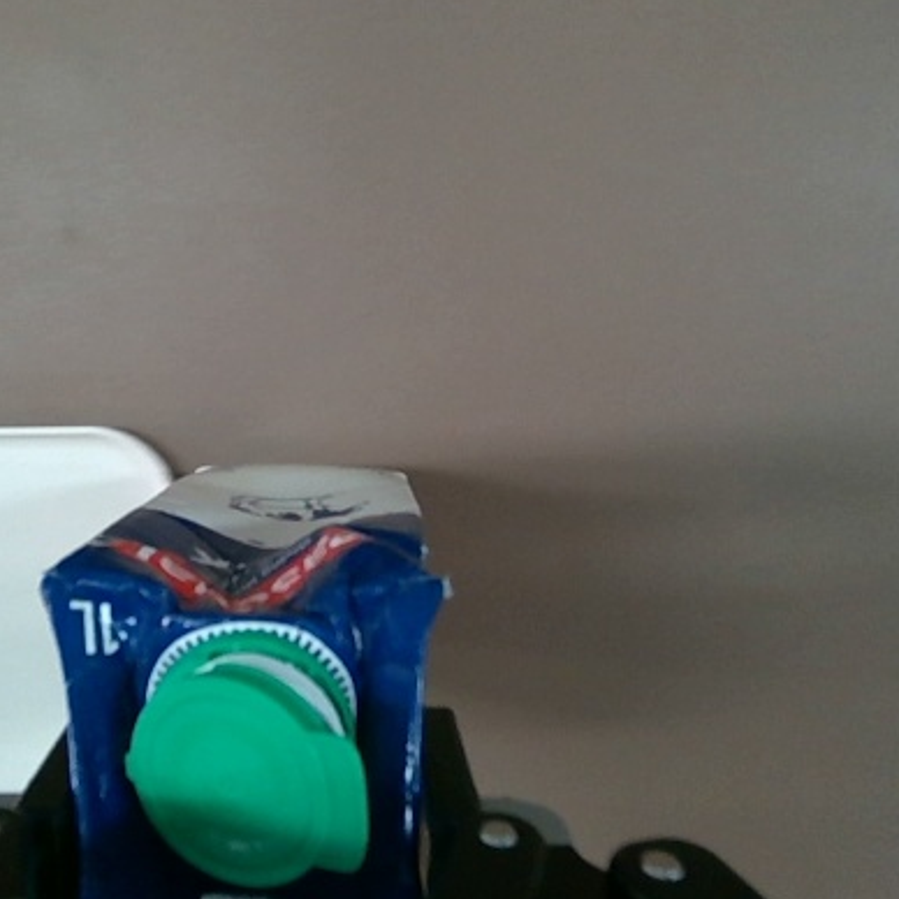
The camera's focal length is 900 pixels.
Q: If I'm looking through this camera, how far away is the green cap?
A: 12.0cm
Q: The green cap: how wide?
A: 3.2cm
